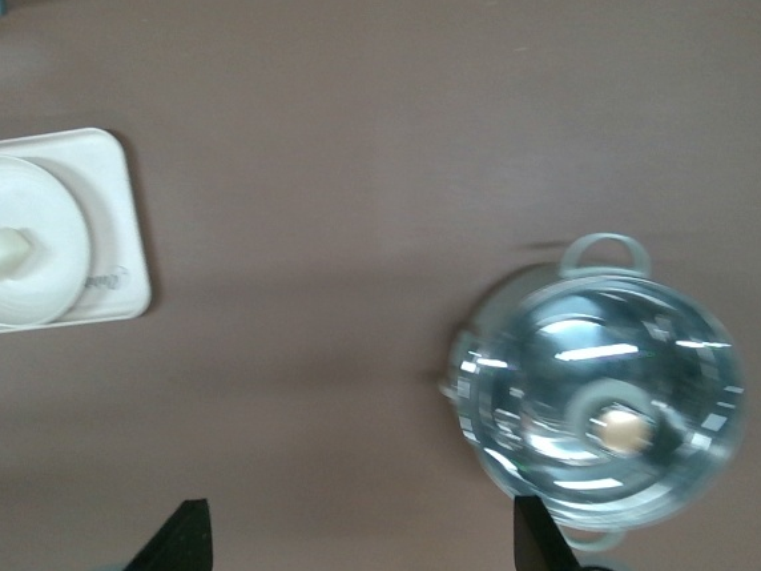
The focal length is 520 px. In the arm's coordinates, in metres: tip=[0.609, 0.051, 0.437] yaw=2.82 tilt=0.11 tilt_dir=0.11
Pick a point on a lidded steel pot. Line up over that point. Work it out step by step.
Lidded steel pot: at (600, 411)
Going straight down, the gripper lands at: (423, 309)
Offset right in the image ≈ 0.156 m
Offset up in the image ≈ -0.063 m
Image right, in the arm's axes = (cos(yaw), sin(yaw)) = (cos(2.82), sin(2.82)) = (-0.949, 0.316)
Image up, in the arm's axes = (-sin(yaw), cos(yaw)) = (-0.316, -0.949)
Move = offset right × image right + offset up × image up = 0.156 × (-0.949, 0.316) + (-0.063) × (-0.316, -0.949) = (-0.128, 0.109) m
Target = tip + move = (0.609, 0.051) + (-0.128, 0.109) = (0.481, 0.160) m
Length of the move = √((-0.128)² + 0.109²) = 0.168 m
Lined up before moving (within 0.02 m)? 0.168 ≥ 0.02, so no
